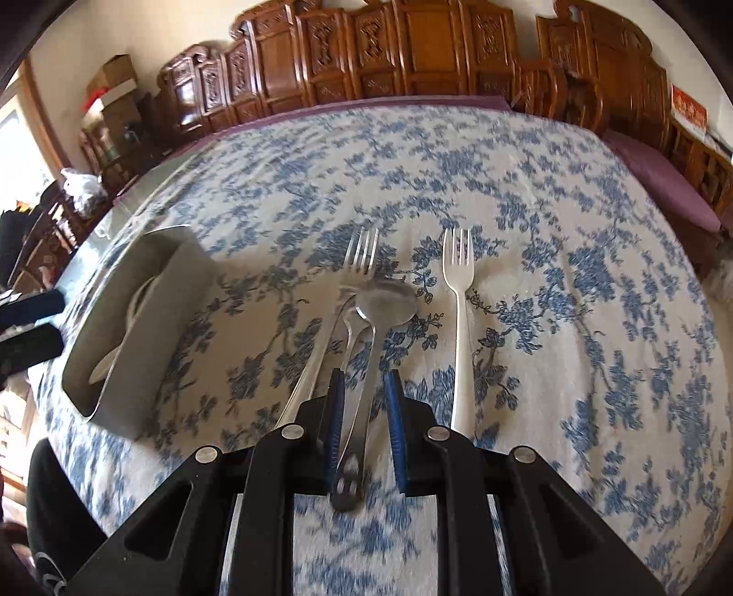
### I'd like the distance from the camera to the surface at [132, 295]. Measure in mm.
Roughly 252 millimeters from the viewpoint.

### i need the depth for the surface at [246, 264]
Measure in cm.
Estimated at 25.9 centimeters.

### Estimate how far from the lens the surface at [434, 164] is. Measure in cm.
Its depth is about 31.2 centimeters.

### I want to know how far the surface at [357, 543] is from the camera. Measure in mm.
Its depth is about 115 millimeters.

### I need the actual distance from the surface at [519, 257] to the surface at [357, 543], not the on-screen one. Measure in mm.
My estimate is 235 millimeters.

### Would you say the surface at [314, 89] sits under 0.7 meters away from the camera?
No

